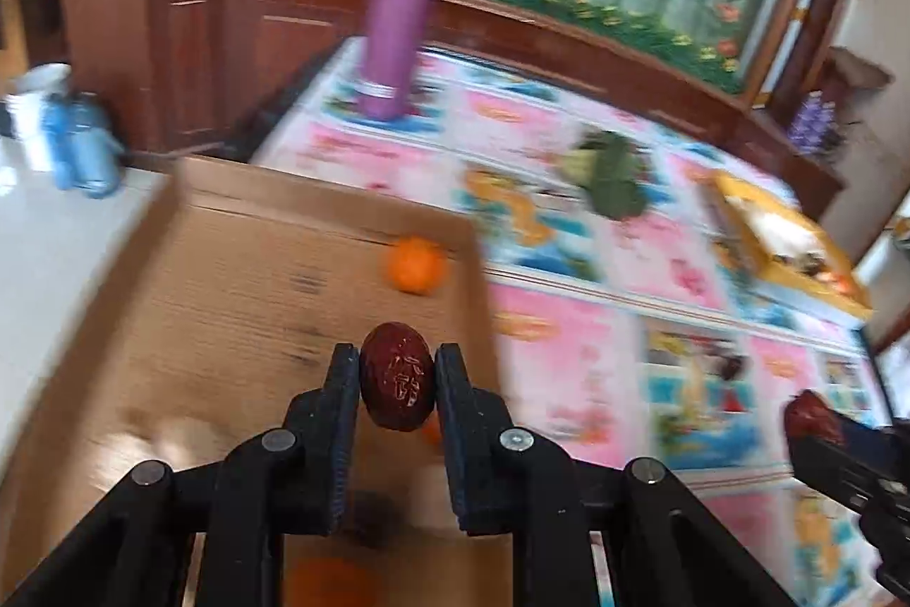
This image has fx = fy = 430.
**If the picture loses rows of pixels from its bottom, does the dark red date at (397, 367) outlast the orange at (417, 262)?**
no

**Suppose the dark red date and the orange at (417, 262) were aligned directly in front of the lens, one behind the other. Which would be hidden, the orange at (417, 262) or the dark red date?**
the orange

**Should the photographer's focus distance for the orange at (417, 262) be set nearer or farther compared with that for the dark red date?**
farther

**If you read the photo like a line of Hebrew text, does the cardboard tray at (224, 303) come after or before the middle?**
after

